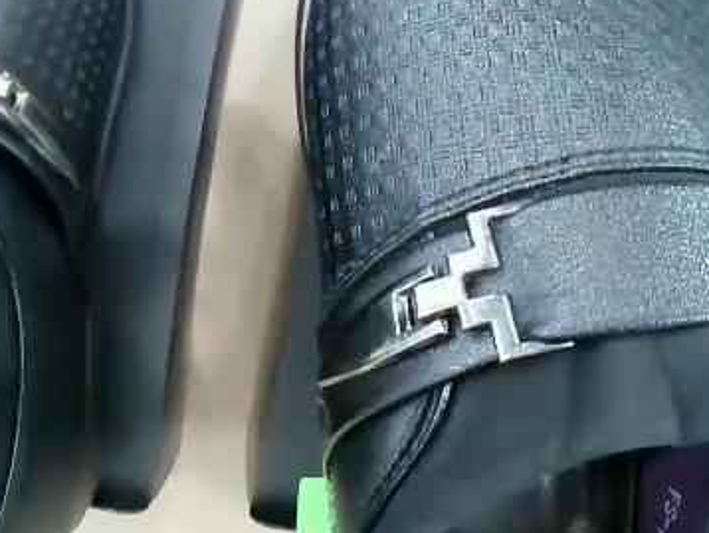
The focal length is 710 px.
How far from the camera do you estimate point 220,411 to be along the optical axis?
11.58 inches

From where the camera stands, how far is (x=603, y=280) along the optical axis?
0.10 meters

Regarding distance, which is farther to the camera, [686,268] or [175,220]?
[175,220]

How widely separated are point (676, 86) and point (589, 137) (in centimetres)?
2.1

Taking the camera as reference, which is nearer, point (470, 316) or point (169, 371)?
point (470, 316)

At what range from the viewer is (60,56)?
0.536 feet

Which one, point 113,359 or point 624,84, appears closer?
point 624,84

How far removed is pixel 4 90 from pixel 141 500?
5.69 inches

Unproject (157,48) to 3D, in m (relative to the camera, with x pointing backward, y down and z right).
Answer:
(-0.212, -0.069, -0.061)

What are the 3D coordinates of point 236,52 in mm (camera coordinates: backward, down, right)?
(-311, -98, -52)

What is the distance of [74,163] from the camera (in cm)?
16.2

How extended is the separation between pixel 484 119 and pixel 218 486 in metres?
0.23

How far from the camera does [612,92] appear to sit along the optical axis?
10.6 centimetres

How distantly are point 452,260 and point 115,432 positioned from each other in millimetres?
160

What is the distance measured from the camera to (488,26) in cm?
11.3

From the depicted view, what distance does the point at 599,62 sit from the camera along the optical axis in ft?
0.36

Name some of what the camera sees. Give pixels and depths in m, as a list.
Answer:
- black textured shoe [541,141]: 0.105 m

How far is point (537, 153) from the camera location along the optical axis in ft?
0.34
